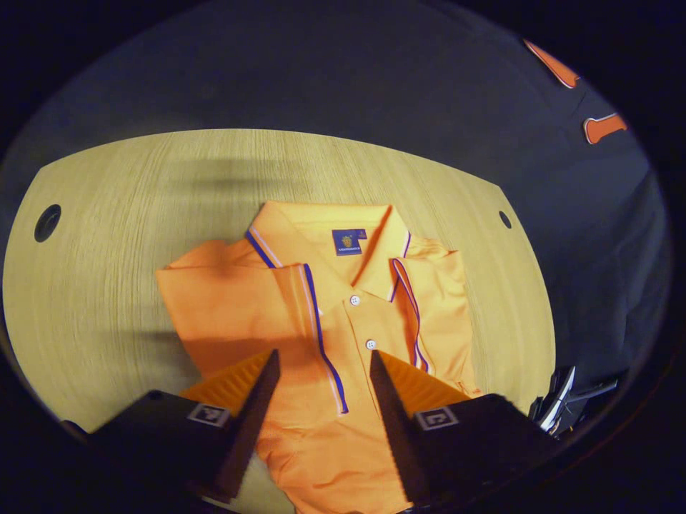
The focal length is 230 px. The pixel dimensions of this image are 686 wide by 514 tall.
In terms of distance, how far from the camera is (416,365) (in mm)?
194

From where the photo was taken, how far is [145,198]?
16.0cm

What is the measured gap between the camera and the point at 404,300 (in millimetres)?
221

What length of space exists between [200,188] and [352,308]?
20.2cm

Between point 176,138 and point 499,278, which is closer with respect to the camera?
point 176,138

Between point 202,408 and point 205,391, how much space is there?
0.98 inches

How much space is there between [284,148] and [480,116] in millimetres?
329

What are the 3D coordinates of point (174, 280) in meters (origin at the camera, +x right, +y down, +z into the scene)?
(-0.128, 0.019, 0.138)

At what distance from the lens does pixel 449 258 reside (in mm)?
271

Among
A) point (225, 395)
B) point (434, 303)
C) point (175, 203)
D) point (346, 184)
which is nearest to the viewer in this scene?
point (225, 395)

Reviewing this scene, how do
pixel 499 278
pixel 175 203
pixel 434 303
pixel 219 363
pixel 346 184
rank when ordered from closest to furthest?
pixel 219 363, pixel 175 203, pixel 434 303, pixel 346 184, pixel 499 278

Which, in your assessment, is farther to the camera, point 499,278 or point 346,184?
point 499,278

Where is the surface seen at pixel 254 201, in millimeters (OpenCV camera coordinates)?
(-88, -63, 210)

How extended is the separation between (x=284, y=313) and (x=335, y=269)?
66mm

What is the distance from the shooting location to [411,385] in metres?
0.10

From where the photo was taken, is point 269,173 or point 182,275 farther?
point 269,173

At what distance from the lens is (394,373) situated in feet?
0.36

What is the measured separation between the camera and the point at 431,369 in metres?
0.20

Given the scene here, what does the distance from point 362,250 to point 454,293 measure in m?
0.13

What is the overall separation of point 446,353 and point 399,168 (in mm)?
304

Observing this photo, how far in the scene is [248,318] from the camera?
15.5cm

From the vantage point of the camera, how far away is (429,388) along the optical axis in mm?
91

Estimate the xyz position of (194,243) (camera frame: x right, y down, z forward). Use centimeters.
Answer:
(-13.0, -1.5, 17.0)
